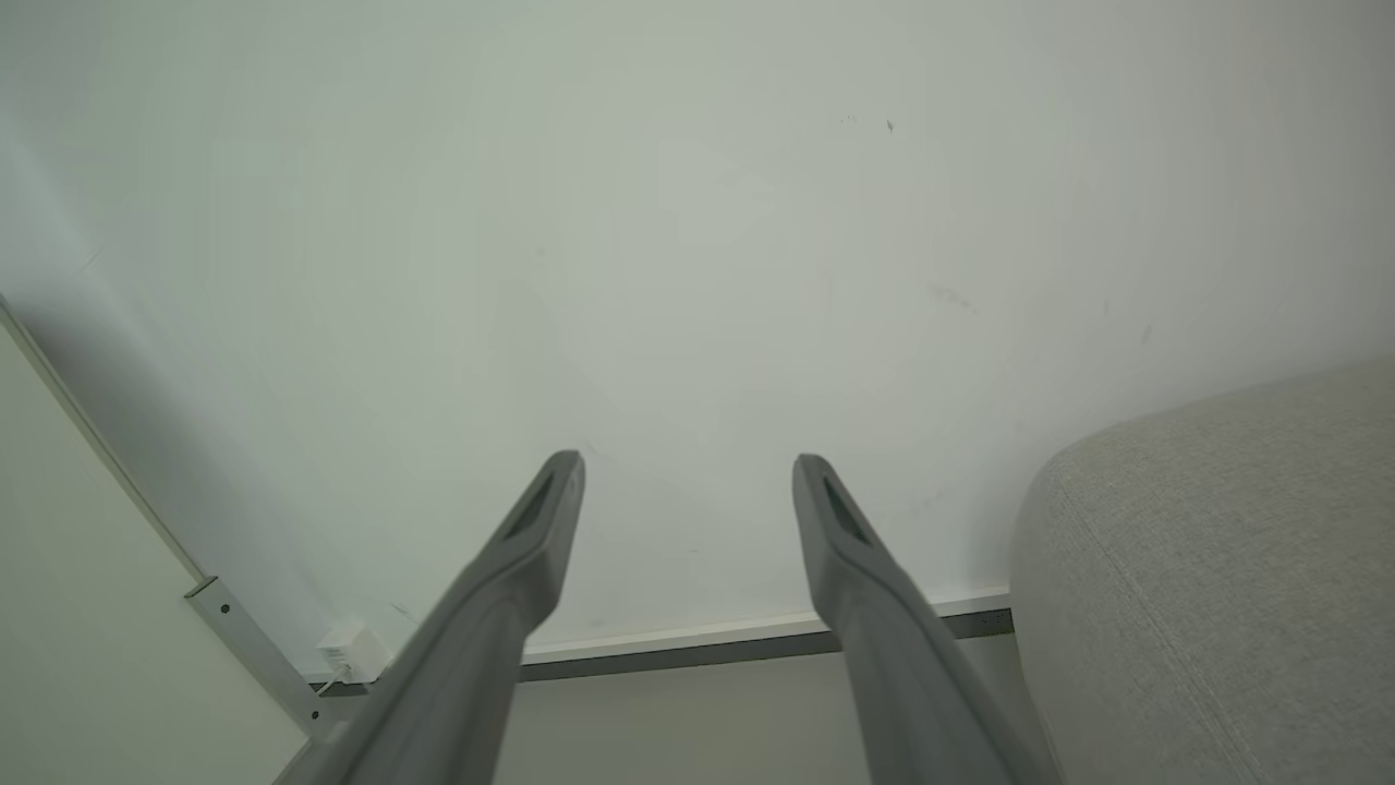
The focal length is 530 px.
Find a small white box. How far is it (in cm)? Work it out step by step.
Pixel: (351, 653)
Edges: (334, 670), (377, 637)
Size in pixels = sqrt((377 - 334)**2 + (670 - 637)**2) = 54 px
Physical size ~ 9.4 cm
Distance = focal length * physical size / size in pixels = 530 * 9.4 / 54 = 92.3 cm
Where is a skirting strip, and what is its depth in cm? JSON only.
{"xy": [699, 637], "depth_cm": 77.7}
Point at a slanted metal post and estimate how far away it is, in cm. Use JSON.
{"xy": [257, 653], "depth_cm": 78.6}
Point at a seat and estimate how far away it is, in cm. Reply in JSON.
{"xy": [1221, 566], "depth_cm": 26.4}
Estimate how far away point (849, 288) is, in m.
0.525
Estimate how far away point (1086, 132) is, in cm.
42.9
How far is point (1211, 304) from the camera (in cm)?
46.4
